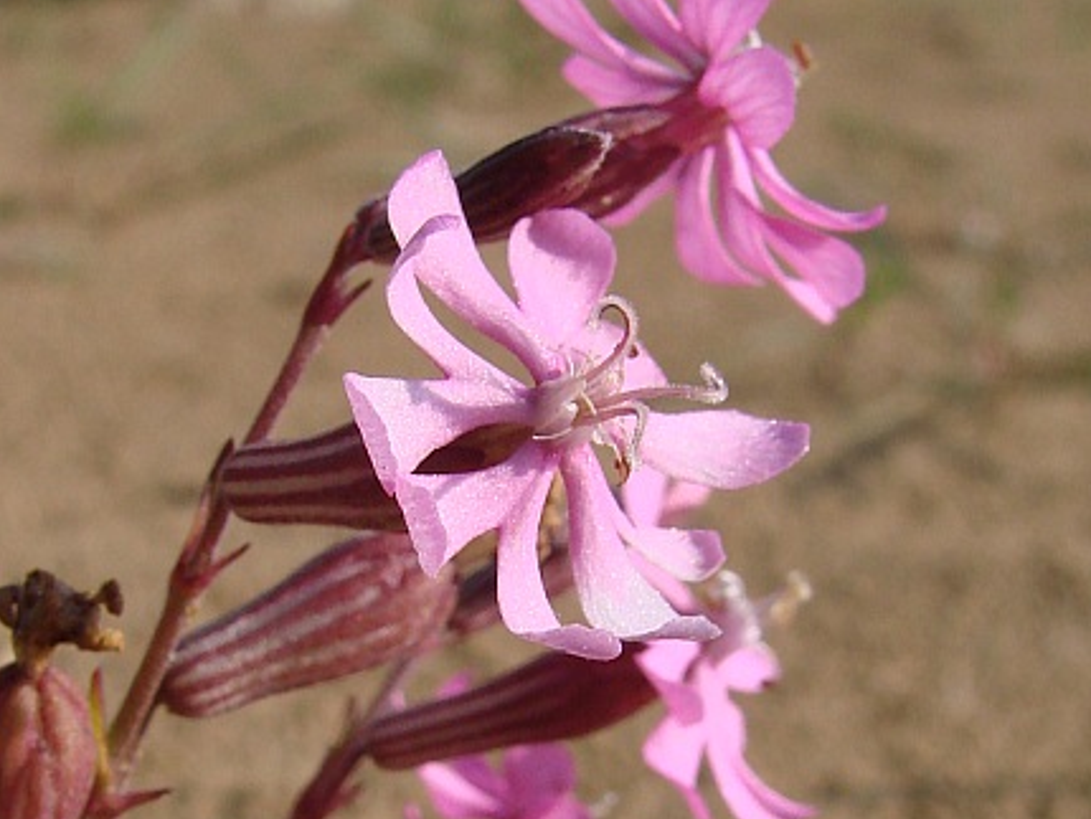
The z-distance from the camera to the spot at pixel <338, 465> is 10.7 centimeters.
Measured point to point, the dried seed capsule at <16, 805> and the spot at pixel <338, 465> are 1.9 centimeters apart.
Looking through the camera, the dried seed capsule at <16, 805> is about 11.1 centimeters away.
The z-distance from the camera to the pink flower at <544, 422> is 10.8 centimeters.
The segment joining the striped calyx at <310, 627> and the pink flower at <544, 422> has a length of 1.5 centimeters.
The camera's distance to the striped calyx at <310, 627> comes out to 11.7 centimeters.
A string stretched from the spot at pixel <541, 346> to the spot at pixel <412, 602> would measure 1.4 centimeters.
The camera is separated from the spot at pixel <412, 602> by 11.7 centimeters.
